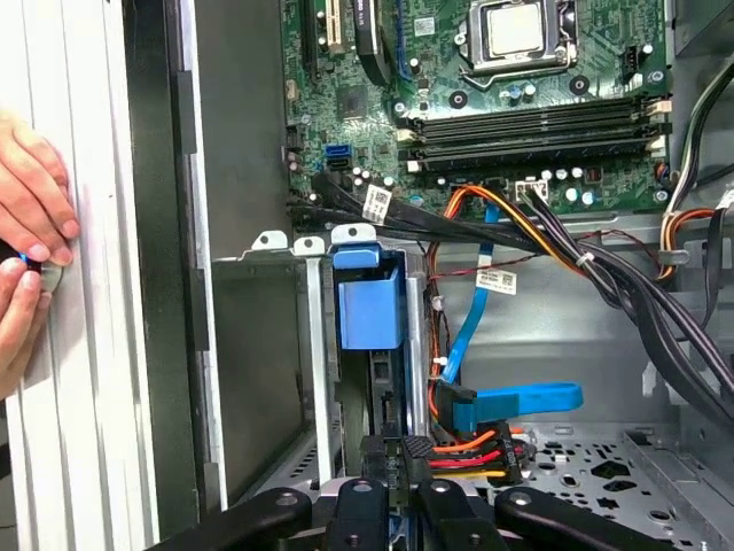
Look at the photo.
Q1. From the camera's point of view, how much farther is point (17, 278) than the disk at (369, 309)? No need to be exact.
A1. 18 cm

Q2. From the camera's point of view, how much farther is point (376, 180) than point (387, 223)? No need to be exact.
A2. 6 cm

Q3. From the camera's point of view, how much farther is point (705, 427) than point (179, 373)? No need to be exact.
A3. 8 cm

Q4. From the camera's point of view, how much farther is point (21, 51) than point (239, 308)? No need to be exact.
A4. 15 cm

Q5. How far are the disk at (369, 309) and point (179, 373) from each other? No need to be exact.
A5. 8 cm

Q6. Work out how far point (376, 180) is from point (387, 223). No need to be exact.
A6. 7 cm

